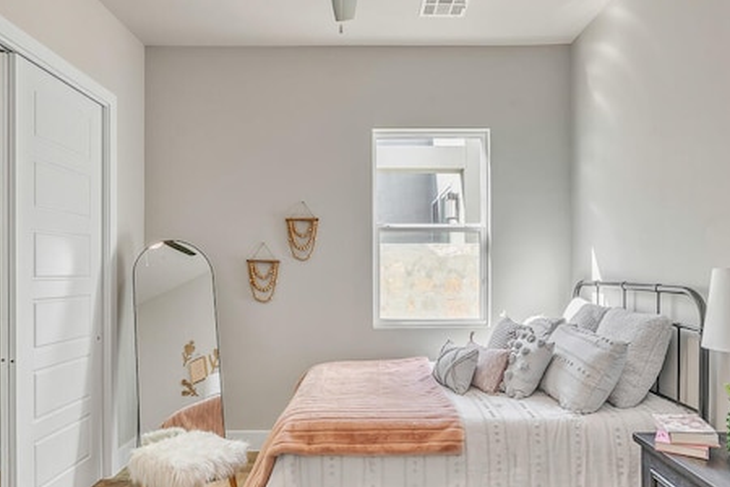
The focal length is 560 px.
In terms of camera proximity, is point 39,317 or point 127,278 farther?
point 127,278

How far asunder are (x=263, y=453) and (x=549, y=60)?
3.30 metres

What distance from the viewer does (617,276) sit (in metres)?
3.27

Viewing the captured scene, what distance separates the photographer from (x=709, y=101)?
240 centimetres

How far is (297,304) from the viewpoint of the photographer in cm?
399

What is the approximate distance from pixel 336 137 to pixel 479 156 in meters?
1.05

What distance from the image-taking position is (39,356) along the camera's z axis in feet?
9.20

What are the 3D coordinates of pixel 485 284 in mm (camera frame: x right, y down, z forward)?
(883, 306, 4022)

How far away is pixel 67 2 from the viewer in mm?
3094

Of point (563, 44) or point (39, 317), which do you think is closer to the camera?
point (39, 317)

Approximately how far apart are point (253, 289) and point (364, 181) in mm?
1111

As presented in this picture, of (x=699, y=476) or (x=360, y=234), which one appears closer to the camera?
(x=699, y=476)

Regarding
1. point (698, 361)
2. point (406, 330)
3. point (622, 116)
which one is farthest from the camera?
point (406, 330)

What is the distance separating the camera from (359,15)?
3.57 m

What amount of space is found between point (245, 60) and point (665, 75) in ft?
8.96

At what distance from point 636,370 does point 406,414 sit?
1.07m

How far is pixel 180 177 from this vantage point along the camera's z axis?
4.06m

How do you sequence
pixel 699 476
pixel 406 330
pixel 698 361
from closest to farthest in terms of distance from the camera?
pixel 699 476
pixel 698 361
pixel 406 330

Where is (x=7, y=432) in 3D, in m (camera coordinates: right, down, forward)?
(-1.67, 0.89, 2.59)

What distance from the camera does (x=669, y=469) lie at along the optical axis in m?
1.87

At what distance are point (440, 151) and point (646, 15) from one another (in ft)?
5.13

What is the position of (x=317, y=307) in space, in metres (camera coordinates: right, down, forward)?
(-0.34, 0.47, 3.99)

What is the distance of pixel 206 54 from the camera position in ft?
13.4
